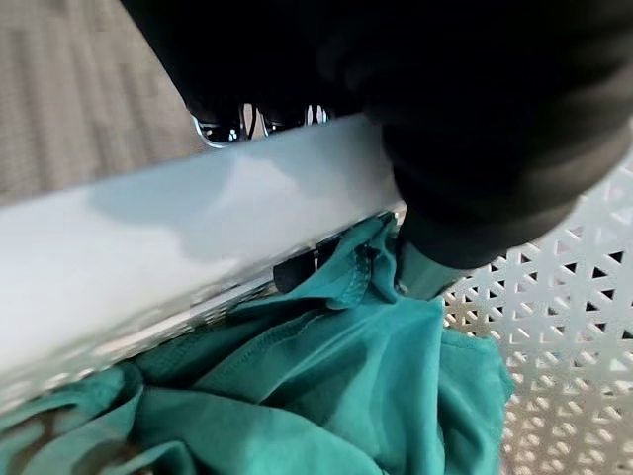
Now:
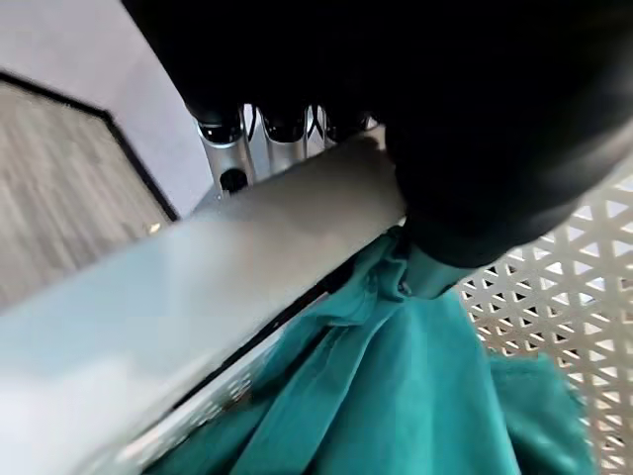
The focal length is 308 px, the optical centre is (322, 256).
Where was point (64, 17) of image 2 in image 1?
out of view
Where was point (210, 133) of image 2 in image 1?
on the gripper
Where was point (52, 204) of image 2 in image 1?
hidden
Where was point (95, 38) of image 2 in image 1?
out of view
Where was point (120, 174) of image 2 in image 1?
hidden
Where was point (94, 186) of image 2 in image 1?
hidden
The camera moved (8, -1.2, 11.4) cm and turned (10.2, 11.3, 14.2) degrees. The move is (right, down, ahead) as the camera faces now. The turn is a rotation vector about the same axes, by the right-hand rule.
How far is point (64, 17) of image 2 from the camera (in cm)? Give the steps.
In image 1: out of view, so can't triangulate
Depth ≈ 105.5 cm
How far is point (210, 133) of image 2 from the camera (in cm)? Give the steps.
In image 1: it moves with the camera, so can't triangulate
Depth ≈ 8.8 cm
